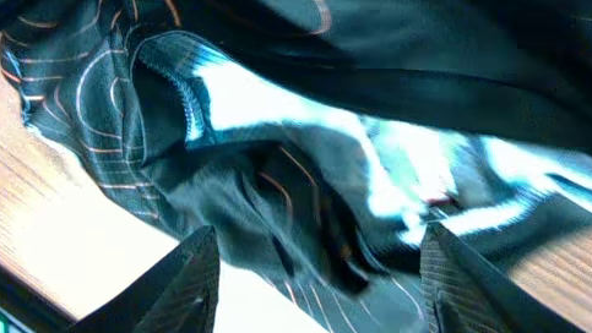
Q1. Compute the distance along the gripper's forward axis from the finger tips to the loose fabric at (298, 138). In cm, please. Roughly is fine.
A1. 7 cm

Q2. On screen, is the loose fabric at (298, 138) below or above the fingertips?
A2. above

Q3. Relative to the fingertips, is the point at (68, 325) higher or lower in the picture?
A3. lower

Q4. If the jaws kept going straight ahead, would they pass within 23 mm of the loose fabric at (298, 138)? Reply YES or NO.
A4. YES

